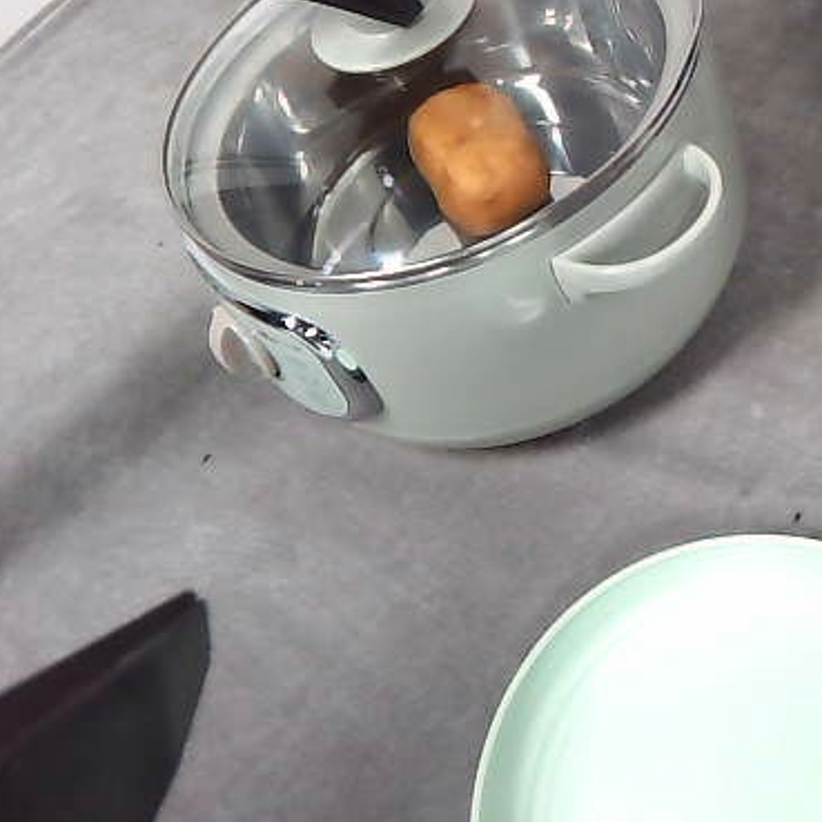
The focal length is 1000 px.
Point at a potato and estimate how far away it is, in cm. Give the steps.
Position in the image: (475, 148)
Edges: (429, 184), (528, 129)
Span in the image = √((528 - 429)² + (184 - 129)²) = 113 px
Real span ≈ 5.2 cm
Distance = focal length × real span / span in the image = 1000 × 5.2 / 113 = 46.0 cm
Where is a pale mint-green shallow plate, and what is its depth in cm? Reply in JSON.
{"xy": [707, 751], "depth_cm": 36.5}
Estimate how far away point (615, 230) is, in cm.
37.1
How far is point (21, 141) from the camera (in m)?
0.74
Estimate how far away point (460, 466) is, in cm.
47.1
